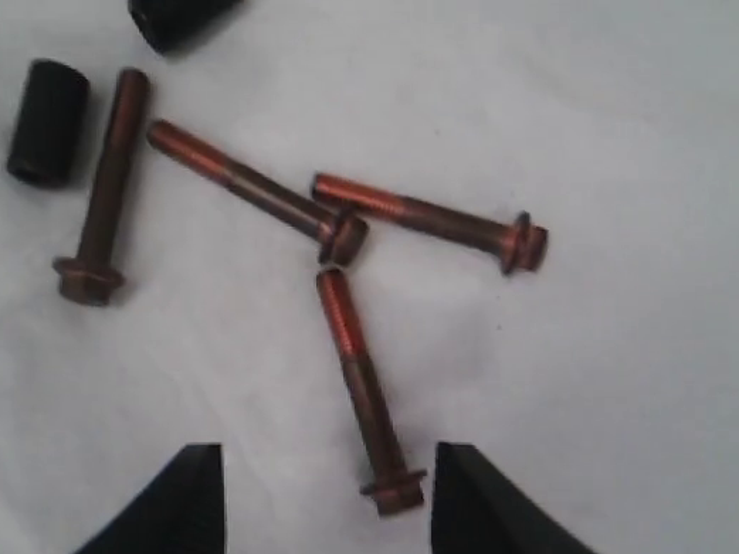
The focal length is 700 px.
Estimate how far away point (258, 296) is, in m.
0.20
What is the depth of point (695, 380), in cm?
20.6
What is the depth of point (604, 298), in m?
0.21
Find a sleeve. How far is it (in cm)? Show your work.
Pixel: (48, 119)
Endpoints: (35, 186), (64, 65)
Apparent span = √((64 − 35)² + (186 − 65)²) = 124 px
Actual span ≈ 3.3 cm
Distance from the camera = focal length × actual span / apparent span = 700 × 3.3 / 124 = 18.6 cm
